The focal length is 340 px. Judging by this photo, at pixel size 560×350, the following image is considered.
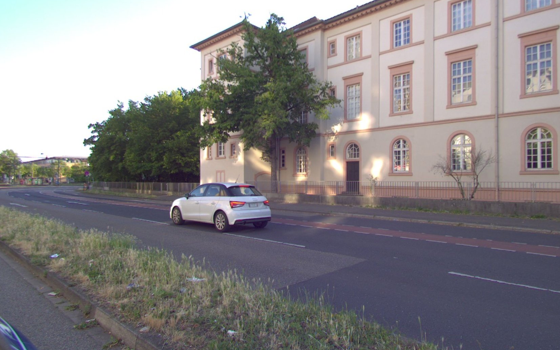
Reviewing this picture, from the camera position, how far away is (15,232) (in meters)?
8.13

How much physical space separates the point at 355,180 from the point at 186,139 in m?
18.0

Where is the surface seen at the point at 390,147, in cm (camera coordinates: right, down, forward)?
(710, -173, 2164)

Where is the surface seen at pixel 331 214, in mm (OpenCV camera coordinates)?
(2463, 1815, 15997)

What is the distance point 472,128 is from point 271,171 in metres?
14.6

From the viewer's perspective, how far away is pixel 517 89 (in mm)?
16972

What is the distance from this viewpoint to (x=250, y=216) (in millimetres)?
8852

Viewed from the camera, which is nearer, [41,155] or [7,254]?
[7,254]

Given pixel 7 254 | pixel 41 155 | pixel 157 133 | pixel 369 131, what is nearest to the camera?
pixel 7 254

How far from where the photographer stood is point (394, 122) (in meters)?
21.6

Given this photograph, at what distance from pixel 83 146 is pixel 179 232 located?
42.4 metres

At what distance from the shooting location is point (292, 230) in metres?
10.4

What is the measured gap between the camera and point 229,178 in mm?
26401

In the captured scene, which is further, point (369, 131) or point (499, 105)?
point (369, 131)

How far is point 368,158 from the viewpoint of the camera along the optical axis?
22748 millimetres

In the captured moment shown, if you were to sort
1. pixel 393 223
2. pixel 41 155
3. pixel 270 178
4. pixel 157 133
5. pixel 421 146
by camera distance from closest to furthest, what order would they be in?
pixel 393 223, pixel 421 146, pixel 270 178, pixel 157 133, pixel 41 155

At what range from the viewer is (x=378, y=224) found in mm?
12444

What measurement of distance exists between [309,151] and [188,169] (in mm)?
14615

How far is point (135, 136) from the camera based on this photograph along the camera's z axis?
36282 millimetres

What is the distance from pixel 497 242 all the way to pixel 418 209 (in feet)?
25.6

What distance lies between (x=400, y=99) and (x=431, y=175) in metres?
5.15

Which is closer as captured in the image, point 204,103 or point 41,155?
point 204,103

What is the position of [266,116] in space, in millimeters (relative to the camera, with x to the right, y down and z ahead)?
(-820, -3424, 20259)
